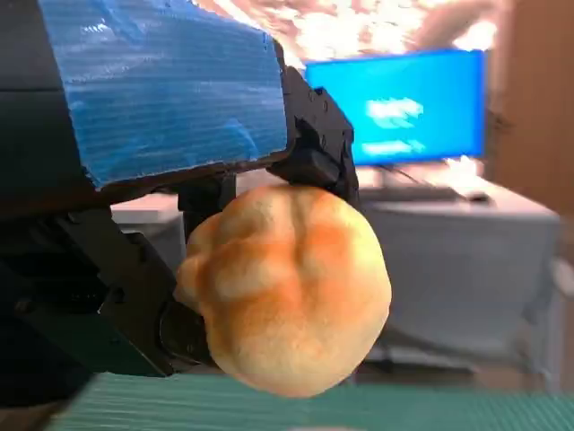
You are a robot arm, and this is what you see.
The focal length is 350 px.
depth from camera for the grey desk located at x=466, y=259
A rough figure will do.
0.87 meters
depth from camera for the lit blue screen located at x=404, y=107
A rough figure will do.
1.10 meters
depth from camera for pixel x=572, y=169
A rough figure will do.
2.51 meters
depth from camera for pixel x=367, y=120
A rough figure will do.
1.11 meters
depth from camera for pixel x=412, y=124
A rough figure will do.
1.11 meters
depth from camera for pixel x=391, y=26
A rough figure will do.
2.99 meters
